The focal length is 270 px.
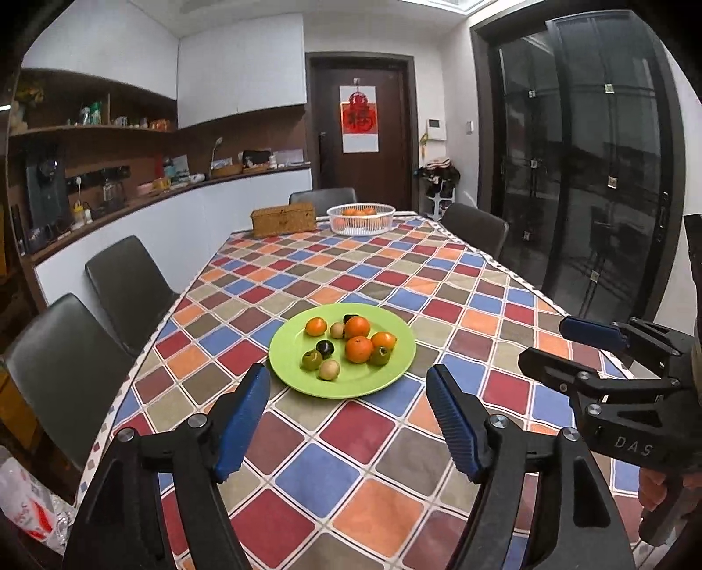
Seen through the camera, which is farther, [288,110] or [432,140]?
[432,140]

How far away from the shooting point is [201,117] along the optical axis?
4.759 ft

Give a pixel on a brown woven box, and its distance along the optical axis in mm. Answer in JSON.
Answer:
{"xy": [283, 220], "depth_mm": 993}

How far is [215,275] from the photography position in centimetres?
72.0

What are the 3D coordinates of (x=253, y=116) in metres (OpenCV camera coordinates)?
(-0.755, -1.449, 1.705)

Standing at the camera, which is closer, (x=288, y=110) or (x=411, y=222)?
(x=411, y=222)

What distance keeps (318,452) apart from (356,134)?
2.520 m

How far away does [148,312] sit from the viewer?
870 mm

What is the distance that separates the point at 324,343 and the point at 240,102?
1.984 metres

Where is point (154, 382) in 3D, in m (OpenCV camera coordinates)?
(-0.323, 0.140, 0.350)

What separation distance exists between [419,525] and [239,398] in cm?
22.2

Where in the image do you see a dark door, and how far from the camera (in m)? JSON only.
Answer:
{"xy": [395, 139], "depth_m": 2.216}

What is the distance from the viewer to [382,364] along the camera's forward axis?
0.370 m

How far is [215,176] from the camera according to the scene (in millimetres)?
1796

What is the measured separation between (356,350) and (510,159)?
1.964 meters

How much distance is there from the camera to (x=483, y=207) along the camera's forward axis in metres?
1.821

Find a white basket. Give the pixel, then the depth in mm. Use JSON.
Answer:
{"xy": [361, 219], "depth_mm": 919}

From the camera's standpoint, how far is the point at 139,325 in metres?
0.802

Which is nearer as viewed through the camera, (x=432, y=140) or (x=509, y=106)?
(x=509, y=106)

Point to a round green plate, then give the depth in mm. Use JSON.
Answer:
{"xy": [290, 351], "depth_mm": 400}

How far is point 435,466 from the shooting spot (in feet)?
0.774
